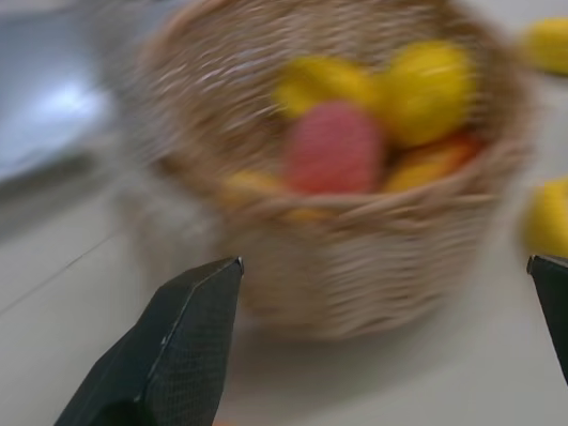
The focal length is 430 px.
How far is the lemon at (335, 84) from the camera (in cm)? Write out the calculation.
Real size ≈ 6.7 cm
Endpoints: (277, 88), (375, 82)
Size in pixels = √((375 - 277)² + (88 - 82)²) = 98 px
Distance = focal length × real size / size in pixels = 430 × 6.7 / 98 = 29.4 cm
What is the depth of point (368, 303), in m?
0.191
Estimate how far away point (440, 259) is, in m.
0.183
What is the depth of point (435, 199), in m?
0.148
